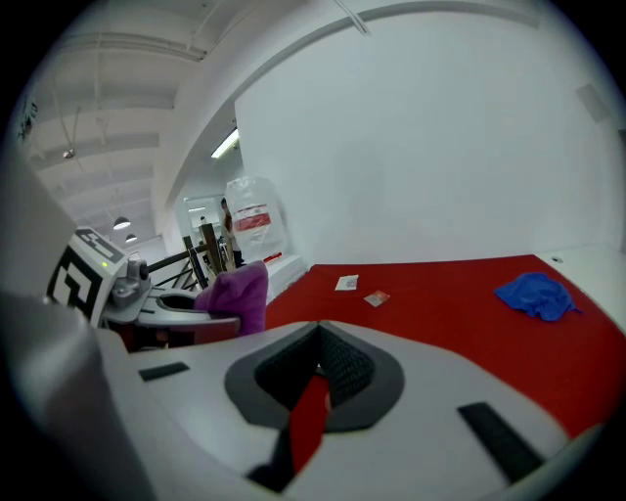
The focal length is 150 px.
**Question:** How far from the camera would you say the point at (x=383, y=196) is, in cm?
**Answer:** About 61.1 cm.

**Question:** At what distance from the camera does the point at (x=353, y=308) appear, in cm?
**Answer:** It's about 46.1 cm away.

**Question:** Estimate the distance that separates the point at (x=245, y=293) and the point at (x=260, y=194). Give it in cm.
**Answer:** approx 68.0 cm

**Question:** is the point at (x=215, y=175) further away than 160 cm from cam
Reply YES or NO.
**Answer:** YES.

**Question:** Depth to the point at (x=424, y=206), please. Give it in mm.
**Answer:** I'd say 540 mm.

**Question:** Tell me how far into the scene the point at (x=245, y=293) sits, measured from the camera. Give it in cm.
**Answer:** Roughly 14.1 cm from the viewpoint.

